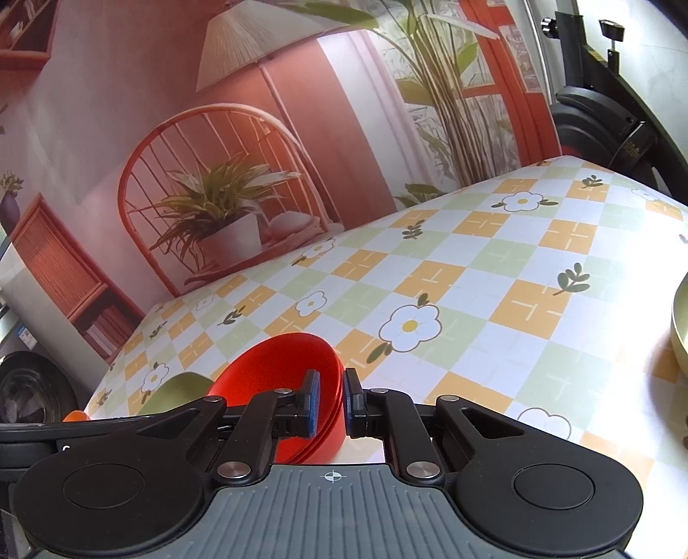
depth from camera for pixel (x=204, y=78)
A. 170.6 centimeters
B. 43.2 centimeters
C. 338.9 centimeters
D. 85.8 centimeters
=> B
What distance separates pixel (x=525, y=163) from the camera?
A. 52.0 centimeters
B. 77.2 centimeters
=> A
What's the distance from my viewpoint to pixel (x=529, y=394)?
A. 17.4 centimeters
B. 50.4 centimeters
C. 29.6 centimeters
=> A
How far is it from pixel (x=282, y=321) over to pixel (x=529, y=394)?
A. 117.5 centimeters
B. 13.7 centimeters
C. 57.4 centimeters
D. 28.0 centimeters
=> D
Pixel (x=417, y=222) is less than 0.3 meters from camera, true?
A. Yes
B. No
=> B
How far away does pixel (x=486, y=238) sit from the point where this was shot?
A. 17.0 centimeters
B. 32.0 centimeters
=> B
